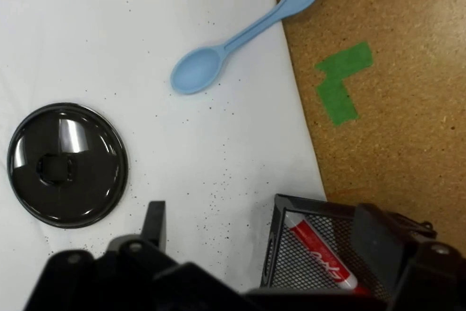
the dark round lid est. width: 12.1 centimetres.
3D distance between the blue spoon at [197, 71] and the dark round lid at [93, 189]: 14.8 centimetres.
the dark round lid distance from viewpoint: 33.2 centimetres.
